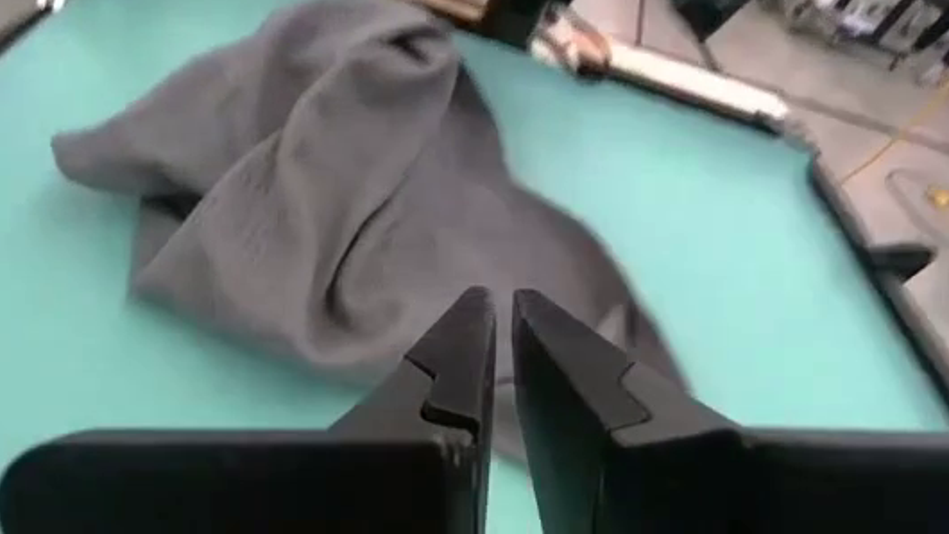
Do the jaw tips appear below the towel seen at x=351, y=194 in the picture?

yes

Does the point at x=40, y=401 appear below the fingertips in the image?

yes

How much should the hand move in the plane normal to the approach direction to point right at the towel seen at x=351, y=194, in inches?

2.6 to the left / 1.9 down

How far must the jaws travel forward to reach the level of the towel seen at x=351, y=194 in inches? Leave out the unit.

8.5

